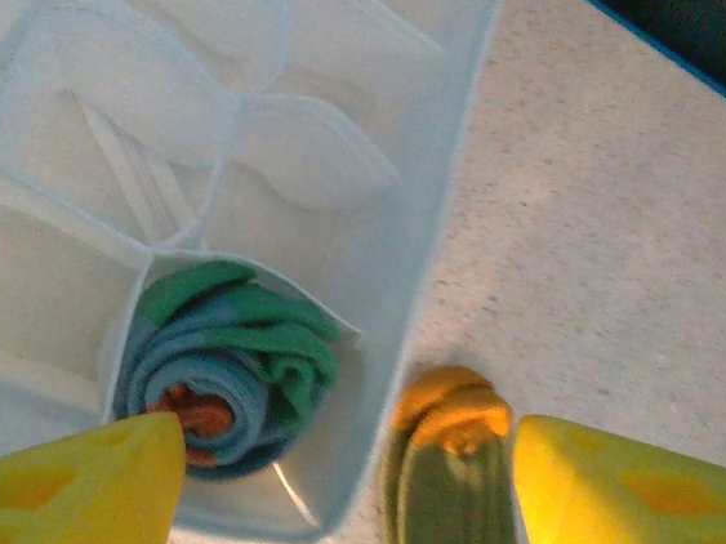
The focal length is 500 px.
Is the horizontal gap from the grey-blue sock @ (231, 368) to the left edge bigger than half the image width? No.
Is it true that the grey-blue sock @ (231, 368) is anywhere but the left half of the image? No.
